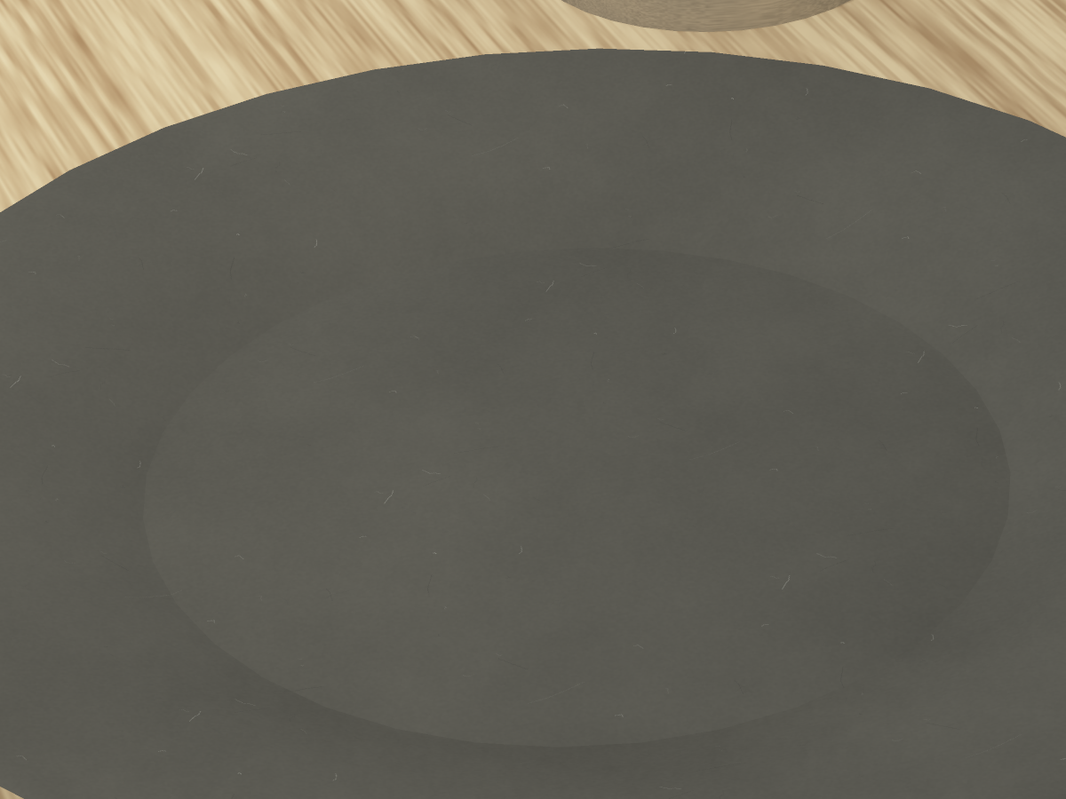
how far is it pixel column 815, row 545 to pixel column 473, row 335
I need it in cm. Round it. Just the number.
9
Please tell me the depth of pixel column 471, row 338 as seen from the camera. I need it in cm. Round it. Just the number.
67
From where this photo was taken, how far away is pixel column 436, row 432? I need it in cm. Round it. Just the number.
65
